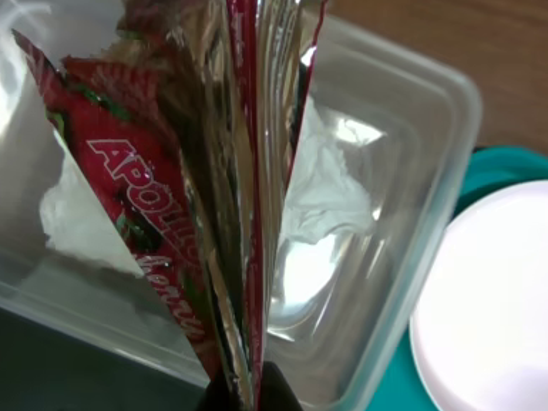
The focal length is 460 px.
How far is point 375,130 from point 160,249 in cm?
24.9

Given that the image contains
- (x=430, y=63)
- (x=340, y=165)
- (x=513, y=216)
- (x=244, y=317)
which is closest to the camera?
(x=244, y=317)

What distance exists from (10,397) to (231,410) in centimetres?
31.3

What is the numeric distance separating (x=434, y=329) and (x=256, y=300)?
0.895 ft

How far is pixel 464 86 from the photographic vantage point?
0.721 feet

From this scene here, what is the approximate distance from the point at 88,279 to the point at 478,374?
0.27 metres

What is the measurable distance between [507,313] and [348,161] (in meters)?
0.15

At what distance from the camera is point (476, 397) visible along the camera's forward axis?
1.049ft

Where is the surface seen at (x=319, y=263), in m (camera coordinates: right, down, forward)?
(0.030, 0.039, 0.314)

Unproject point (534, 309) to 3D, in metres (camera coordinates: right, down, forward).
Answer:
(0.177, 0.071, 0.321)

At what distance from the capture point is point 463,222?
0.31 metres

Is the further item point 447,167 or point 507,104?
point 507,104

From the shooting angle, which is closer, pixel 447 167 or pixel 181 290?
pixel 181 290

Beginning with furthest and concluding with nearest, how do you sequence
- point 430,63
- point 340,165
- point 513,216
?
point 513,216 > point 340,165 > point 430,63

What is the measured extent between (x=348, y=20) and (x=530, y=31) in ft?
0.42

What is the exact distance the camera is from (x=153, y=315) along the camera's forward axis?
295 millimetres

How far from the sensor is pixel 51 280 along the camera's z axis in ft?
0.96

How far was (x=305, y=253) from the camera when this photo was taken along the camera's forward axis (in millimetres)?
311

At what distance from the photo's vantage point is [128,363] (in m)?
0.31

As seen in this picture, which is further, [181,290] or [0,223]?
[0,223]

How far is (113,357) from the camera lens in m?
0.31

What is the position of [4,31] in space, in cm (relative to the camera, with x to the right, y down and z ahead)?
(-18.4, -11.9, 30.9)

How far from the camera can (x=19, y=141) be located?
310 millimetres
